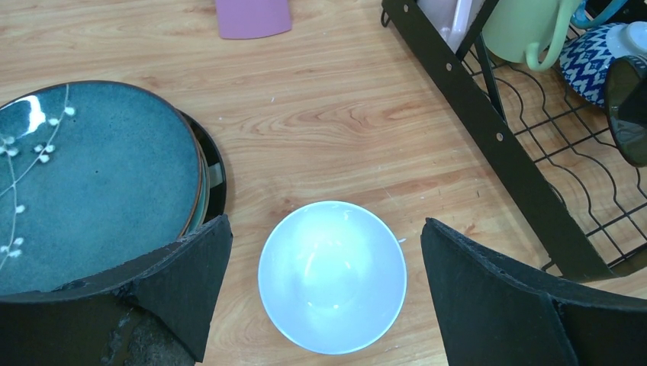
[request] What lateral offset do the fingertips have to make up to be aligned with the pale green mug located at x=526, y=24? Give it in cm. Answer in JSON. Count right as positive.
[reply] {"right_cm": 22.1}
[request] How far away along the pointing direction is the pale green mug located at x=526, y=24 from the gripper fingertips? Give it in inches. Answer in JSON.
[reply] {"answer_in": 11.4}
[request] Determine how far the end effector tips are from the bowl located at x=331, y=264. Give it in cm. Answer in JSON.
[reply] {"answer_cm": 16.3}
